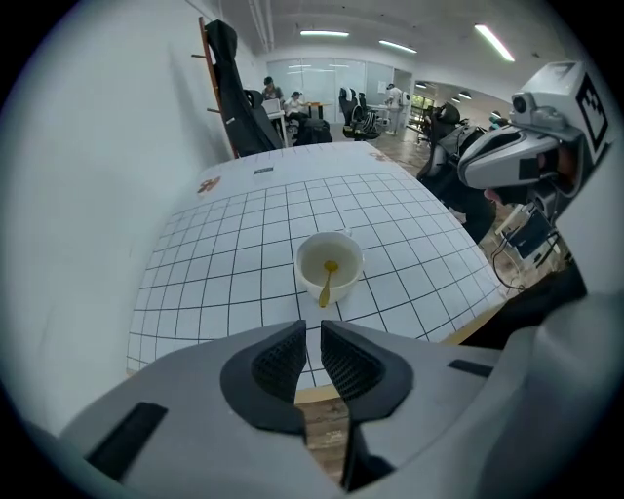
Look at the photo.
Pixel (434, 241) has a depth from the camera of 31.2 centimeters.
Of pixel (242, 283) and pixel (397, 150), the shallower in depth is pixel (242, 283).
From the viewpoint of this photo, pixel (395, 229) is 34.1 centimeters away.
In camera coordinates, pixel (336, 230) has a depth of 35.0 centimeters.
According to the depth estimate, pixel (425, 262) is 28.1 centimeters from the camera.
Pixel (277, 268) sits 30.0 centimeters from the camera.
